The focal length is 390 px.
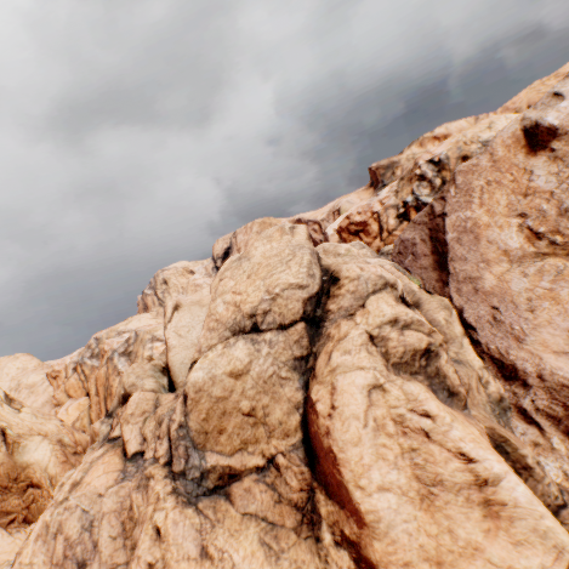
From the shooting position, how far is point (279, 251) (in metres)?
7.00

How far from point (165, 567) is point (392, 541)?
3.25 metres

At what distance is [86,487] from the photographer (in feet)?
22.6

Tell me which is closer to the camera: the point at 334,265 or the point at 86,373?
the point at 334,265

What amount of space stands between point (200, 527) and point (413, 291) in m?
5.32

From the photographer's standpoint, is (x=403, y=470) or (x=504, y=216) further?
(x=504, y=216)

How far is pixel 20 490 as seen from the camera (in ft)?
91.1

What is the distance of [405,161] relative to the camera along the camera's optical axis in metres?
77.8

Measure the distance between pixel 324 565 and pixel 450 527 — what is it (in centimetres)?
180

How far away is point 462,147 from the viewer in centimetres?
5634

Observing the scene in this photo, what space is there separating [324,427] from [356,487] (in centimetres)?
81

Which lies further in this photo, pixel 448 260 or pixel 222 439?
pixel 448 260

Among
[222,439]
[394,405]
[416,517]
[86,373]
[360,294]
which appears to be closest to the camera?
[416,517]

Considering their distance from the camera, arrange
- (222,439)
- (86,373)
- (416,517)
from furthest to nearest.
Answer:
(86,373) → (222,439) → (416,517)

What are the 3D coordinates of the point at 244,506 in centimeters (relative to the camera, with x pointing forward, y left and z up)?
(616, 66, -355)

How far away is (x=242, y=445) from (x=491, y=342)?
4477 mm

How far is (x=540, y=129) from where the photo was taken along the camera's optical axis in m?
7.11

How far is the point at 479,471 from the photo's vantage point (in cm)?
417

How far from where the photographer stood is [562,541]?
376 cm

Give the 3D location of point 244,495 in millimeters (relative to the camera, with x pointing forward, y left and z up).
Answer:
(6246, 672, -3425)

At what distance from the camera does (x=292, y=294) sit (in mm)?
6356

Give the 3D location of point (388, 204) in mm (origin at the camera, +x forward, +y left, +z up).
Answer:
(63529, -16279, 12687)

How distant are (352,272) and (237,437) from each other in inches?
132
